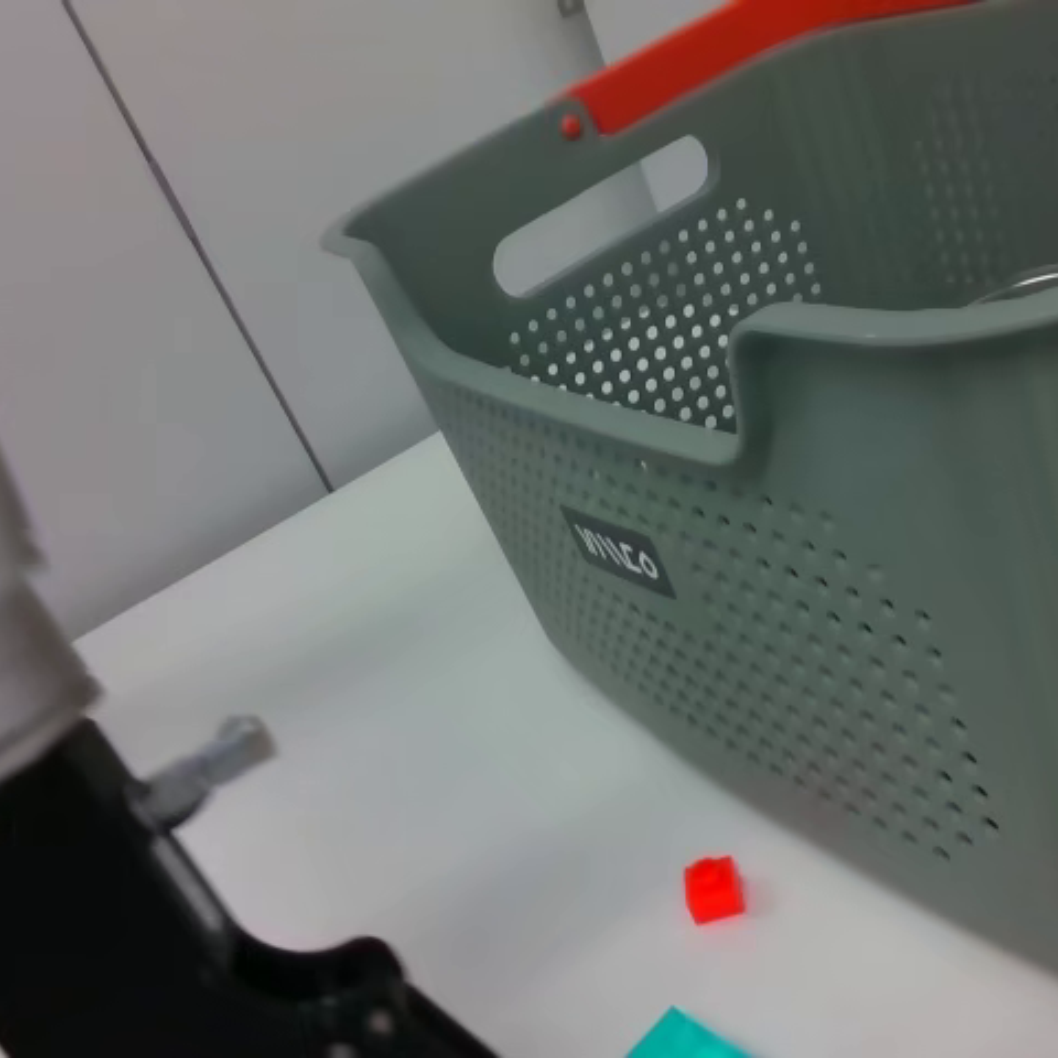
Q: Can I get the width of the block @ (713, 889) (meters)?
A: 0.018 meters
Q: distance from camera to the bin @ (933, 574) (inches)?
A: 10.5 inches
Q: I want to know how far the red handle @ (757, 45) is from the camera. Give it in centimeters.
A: 55.7 centimeters
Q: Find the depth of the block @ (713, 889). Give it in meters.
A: 0.397 meters
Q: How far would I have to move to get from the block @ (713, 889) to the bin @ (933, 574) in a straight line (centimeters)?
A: 16.5 centimeters
